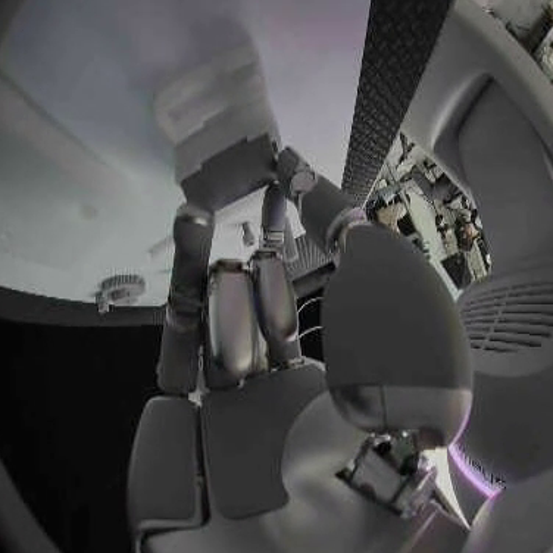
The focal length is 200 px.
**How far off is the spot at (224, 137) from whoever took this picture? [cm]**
About 10.2 cm from the camera.

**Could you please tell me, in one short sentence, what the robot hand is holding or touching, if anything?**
The fingers appear to be touching or holding a pale, blocky object with a darker grey edge.

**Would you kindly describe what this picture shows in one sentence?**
A grey robotic hand with jointed fingers reaches towards a pale, blurry block-shaped object over a light surface, with a cluttered room visible at the right.

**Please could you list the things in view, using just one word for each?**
Hand, fingers, thumb, block, surface, vents, clutter

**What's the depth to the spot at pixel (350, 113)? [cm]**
The spot at pixel (350, 113) sits about 12.5 cm away.

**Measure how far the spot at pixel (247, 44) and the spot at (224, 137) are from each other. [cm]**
They're about 4.4 cm apart.

